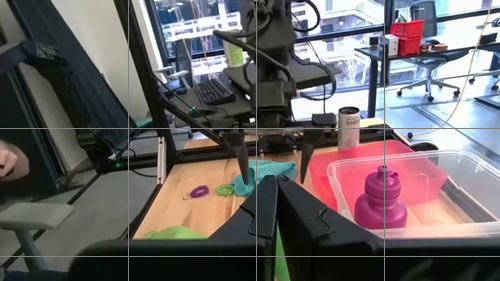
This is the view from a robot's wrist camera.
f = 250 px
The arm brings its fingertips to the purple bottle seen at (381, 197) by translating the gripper 156 mm right, 131 mm down and 192 mm forward.
